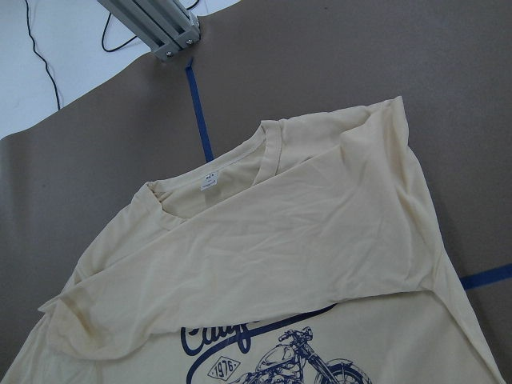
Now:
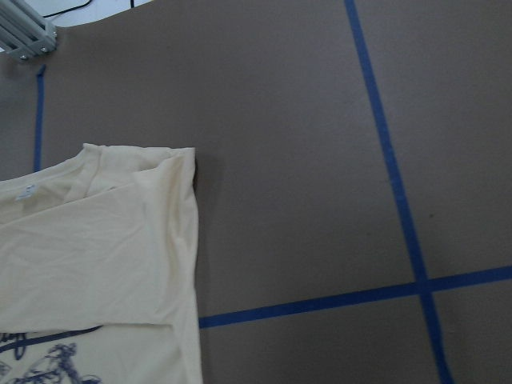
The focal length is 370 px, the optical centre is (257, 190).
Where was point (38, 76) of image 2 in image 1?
[186, 69]
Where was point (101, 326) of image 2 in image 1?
[336, 304]
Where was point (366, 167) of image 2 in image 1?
out of view
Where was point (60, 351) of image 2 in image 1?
[293, 338]
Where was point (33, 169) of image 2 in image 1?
[206, 159]
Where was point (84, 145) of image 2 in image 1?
[261, 122]
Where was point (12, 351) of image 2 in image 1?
[235, 345]
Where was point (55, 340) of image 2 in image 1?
[284, 326]
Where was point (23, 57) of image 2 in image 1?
[169, 53]
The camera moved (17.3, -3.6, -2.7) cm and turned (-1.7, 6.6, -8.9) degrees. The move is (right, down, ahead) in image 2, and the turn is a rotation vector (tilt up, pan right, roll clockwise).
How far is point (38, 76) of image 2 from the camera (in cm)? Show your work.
Same point in image 1: (186, 69)
Lens distortion: small
With the camera's turn undone = (186, 69) rotated by (1.7, -6.6, 8.9) degrees = (161, 40)
Shift in x = 161 - 38 = 123 px
Pixels from centre = 161 - 257 = -96 px
Depth = (focal length × move right - pixels from centre × move ahead) / shift = (370 × 17.3 - (-96) × (-2.7)) / 123 = (6401 - 259.2) / 123 = 6141.8 / 123 = 49.9 cm
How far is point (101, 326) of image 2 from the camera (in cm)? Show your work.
Same point in image 1: (336, 304)
Lens distortion: small
With the camera's turn undone = (336, 304) rotated by (1.7, -6.6, 8.9) degrees = (275, 298)
Shift in x = 275 - 101 = 174 px
Pixels from centre = 275 - 257 = 18 px
Depth = (focal length × move right - pixels from centre × move ahead) / shift = (370 × 17.3 - 18 × (-2.7)) / 174 = (6401 - (-48.6)) / 174 = 6449.6 / 174 = 37.1 cm
